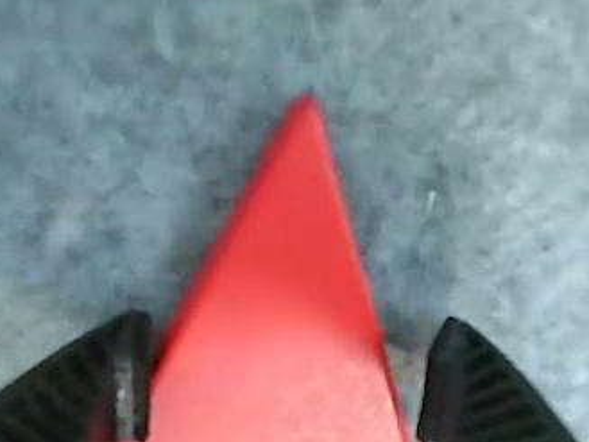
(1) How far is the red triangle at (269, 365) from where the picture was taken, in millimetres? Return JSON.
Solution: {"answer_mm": 117}
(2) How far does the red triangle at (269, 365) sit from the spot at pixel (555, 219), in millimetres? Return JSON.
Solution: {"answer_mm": 48}
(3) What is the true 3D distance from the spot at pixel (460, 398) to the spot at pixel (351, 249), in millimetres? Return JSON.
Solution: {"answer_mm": 23}
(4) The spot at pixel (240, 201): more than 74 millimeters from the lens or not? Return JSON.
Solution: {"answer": true}
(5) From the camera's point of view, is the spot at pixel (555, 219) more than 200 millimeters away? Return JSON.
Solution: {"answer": false}
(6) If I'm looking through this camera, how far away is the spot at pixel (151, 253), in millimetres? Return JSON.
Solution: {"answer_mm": 120}
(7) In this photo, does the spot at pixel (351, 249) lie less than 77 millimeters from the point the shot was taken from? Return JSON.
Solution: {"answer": false}
